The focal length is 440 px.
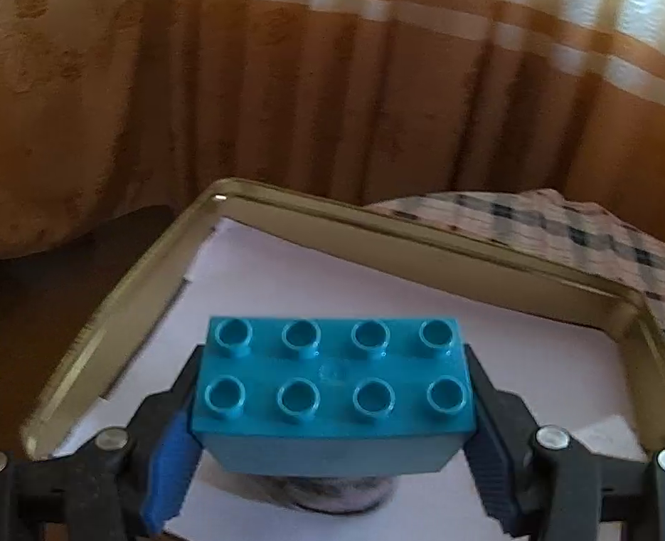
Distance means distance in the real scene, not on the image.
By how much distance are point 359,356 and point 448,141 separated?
1.796 feet

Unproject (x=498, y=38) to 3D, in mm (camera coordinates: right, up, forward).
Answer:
(220, 300, 482)

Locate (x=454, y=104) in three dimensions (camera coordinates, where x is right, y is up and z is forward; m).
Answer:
(0.166, 0.223, 0.544)

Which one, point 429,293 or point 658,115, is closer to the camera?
point 429,293

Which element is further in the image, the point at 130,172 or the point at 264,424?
the point at 130,172

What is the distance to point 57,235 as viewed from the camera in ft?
2.945

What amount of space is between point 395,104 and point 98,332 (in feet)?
1.848

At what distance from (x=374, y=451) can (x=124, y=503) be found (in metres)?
0.055

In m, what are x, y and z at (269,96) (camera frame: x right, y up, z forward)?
(-0.121, 0.332, 0.781)

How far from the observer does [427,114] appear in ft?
1.860

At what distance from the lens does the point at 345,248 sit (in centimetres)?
26.8

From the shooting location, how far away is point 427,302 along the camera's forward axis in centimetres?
26.0

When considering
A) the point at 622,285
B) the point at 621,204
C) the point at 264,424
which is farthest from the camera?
the point at 621,204

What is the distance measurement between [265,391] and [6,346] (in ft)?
3.521

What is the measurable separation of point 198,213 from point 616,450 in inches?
9.80

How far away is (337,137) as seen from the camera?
71.4cm

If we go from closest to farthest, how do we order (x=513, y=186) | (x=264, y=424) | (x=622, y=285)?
(x=264, y=424) → (x=622, y=285) → (x=513, y=186)

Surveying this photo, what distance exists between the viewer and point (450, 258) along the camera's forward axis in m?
0.258

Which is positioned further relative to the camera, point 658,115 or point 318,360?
point 658,115

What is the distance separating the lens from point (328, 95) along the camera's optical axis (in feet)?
2.280

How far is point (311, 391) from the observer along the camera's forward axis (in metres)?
0.089

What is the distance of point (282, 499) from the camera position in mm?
150

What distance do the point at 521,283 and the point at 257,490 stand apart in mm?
194
